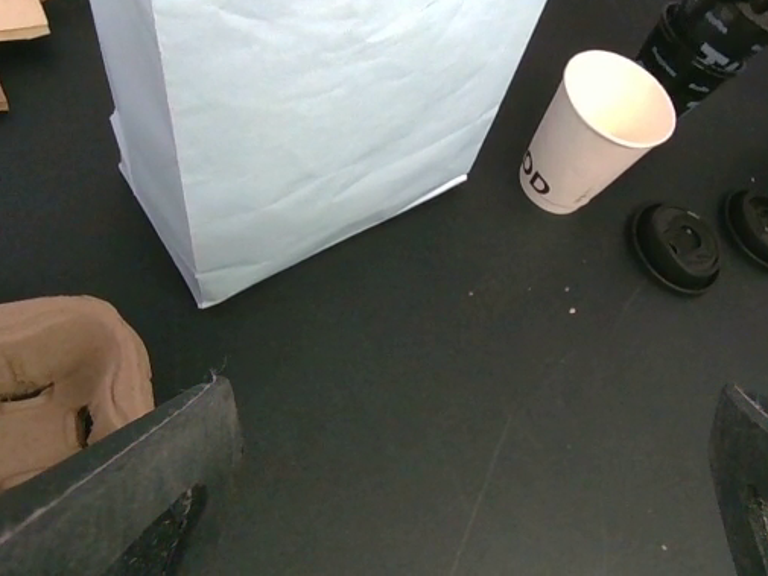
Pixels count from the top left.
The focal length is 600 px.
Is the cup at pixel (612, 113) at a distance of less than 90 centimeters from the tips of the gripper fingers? yes
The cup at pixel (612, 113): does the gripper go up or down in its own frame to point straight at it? down
